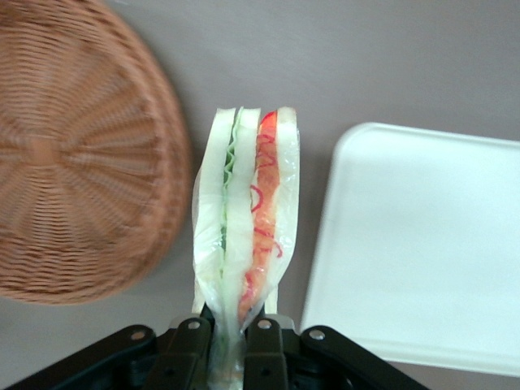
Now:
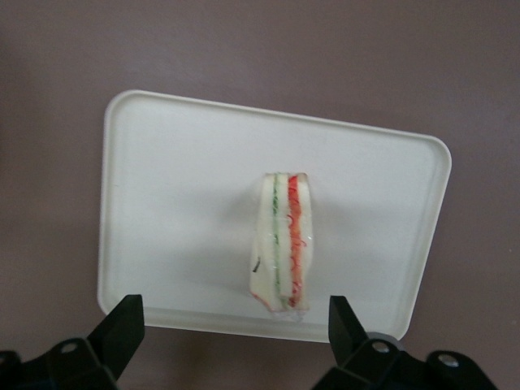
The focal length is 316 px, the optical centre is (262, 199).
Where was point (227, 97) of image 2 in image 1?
[464, 125]
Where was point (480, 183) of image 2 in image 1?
out of view
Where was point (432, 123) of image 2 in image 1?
out of view
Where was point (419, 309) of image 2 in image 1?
out of view
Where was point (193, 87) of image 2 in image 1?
[429, 114]
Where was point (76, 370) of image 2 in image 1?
on the gripper
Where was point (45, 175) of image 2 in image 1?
hidden
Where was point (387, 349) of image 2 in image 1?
on the gripper
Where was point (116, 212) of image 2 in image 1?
[327, 246]
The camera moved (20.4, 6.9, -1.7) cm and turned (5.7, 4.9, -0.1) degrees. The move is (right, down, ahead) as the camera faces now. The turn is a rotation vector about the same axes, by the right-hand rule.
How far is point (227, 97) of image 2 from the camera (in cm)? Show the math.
In image 1: (464, 125)
Lens distortion: small
With the camera's turn undone = (464, 125) rotated by (-5.7, -4.9, 0.1) degrees = (425, 161)
Shift in x = 425 - 227 = 198 px
Pixels from centre = 425 - 262 = 163 px
Depth = (focal length * move right - pixels from centre * move ahead) / shift = (316 * 20.4 - 163 * (-1.7)) / 198 = (6446.4 - (-277.1)) / 198 = 6723.5 / 198 = 34.0 cm
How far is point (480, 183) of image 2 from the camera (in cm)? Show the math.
In image 1: out of view, so can't triangulate
Depth ~ 37.1 cm
